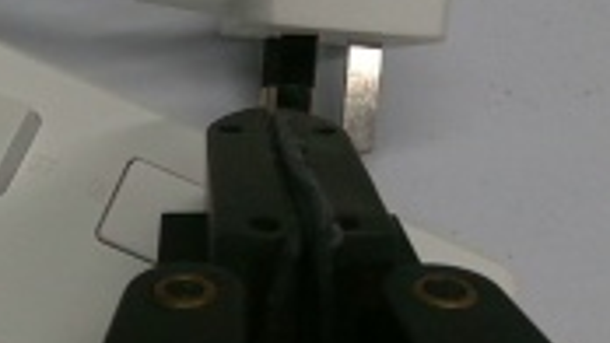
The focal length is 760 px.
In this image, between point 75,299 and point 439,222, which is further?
point 439,222

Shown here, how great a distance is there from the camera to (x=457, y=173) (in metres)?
0.156

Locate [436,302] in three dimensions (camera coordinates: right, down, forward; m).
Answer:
(0.012, 0.013, 0.075)

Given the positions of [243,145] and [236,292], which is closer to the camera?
[236,292]

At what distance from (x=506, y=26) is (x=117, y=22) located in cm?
8.4

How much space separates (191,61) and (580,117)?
8.4 centimetres

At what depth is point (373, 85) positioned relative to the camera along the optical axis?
0.142 metres

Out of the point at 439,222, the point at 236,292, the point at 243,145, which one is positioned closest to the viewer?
the point at 236,292

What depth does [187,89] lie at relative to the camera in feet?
0.479

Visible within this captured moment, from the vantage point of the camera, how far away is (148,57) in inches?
5.73

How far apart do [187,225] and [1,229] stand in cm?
3.1

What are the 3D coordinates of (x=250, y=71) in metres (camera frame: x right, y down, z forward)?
(-0.011, -0.020, 0.151)

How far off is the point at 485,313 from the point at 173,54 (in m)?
0.093

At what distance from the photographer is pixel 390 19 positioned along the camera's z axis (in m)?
0.125

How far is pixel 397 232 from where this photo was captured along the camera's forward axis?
0.274 ft

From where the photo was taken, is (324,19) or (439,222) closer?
(324,19)

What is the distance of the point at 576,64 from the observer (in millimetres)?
173

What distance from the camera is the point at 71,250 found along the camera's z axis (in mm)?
105

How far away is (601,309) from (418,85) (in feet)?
0.185

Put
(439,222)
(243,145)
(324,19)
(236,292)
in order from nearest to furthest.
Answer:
(236,292), (243,145), (324,19), (439,222)

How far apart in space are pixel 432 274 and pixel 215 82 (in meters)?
0.081

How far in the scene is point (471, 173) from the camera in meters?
0.157

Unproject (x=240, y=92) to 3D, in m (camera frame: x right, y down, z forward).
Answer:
(-0.013, -0.015, 0.149)
